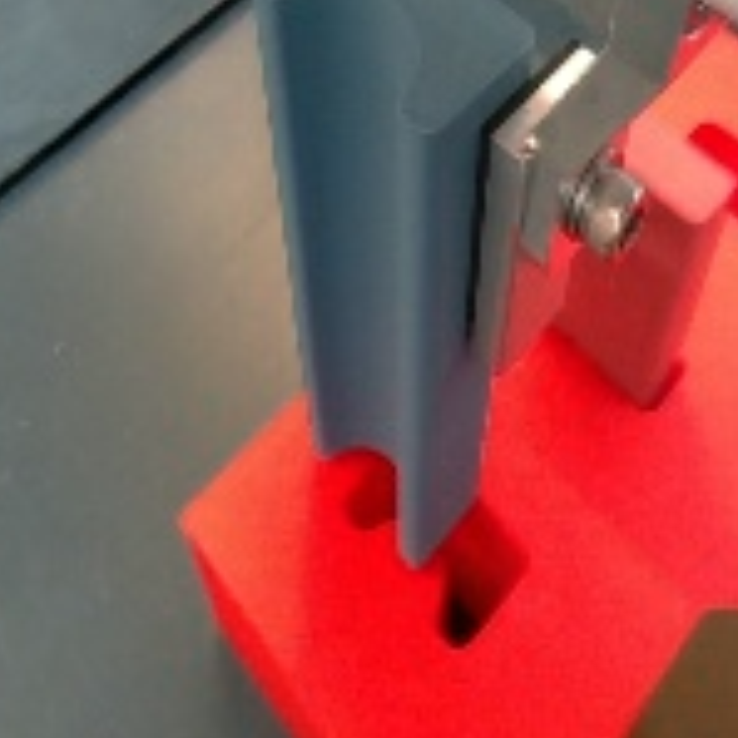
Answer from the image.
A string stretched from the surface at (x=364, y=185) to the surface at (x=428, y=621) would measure 3 in.
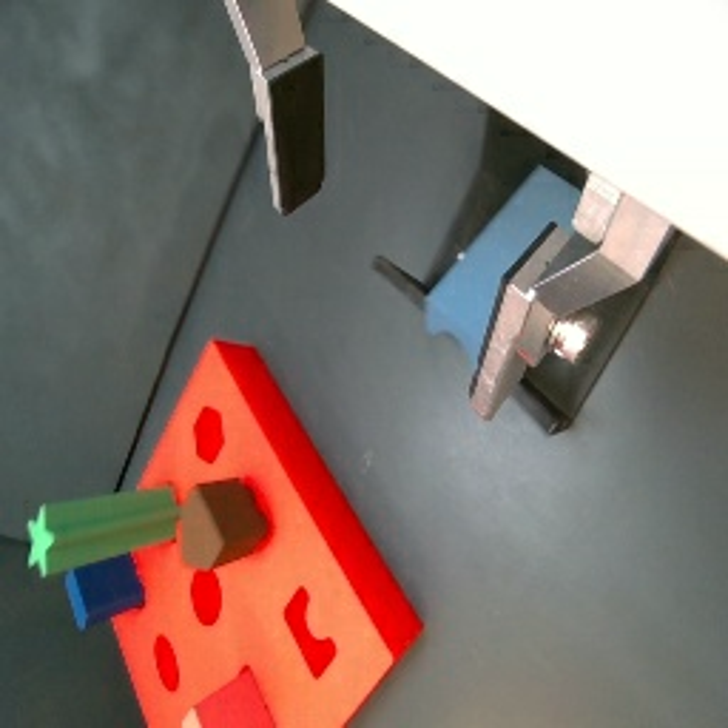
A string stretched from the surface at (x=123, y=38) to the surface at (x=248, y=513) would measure 12 in.
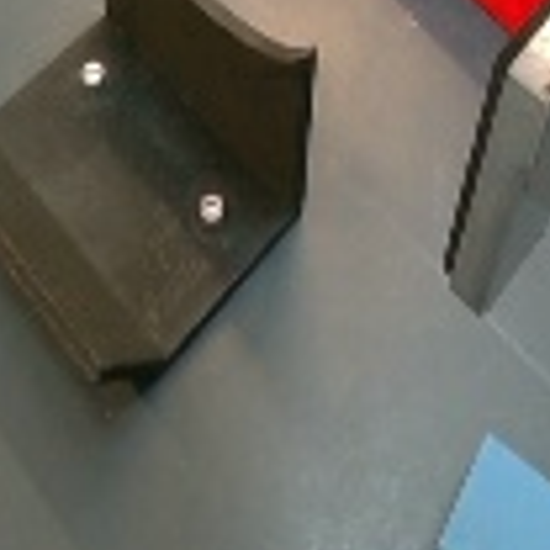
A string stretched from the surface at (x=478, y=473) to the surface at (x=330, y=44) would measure 7 in.
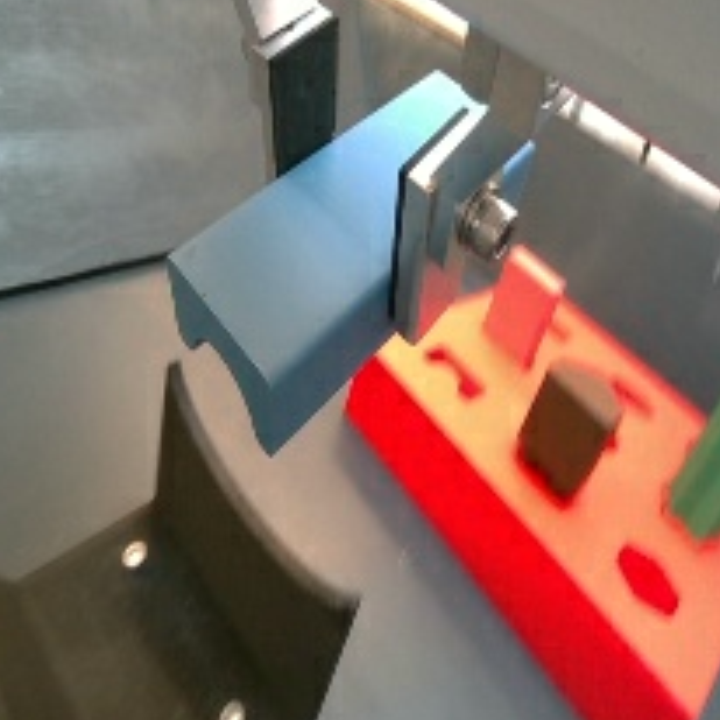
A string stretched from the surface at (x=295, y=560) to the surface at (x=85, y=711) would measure 4 in.
